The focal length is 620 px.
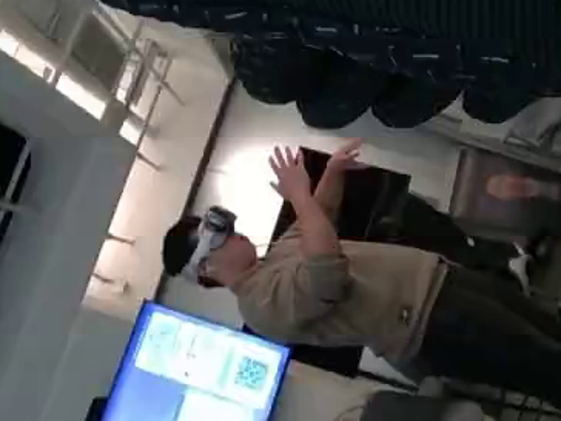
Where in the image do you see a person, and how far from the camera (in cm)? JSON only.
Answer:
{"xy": [349, 287], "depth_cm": 140.0}

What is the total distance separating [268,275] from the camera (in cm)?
147.0

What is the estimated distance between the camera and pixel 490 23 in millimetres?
72

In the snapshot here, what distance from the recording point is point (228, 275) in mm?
1547

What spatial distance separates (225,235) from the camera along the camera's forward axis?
155.9cm

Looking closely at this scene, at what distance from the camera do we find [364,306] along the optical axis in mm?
1391

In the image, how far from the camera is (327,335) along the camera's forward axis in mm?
1451

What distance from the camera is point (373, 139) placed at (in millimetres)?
3929

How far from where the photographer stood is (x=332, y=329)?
1.432 metres

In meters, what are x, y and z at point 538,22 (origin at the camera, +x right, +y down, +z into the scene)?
(0.030, -0.022, 0.069)
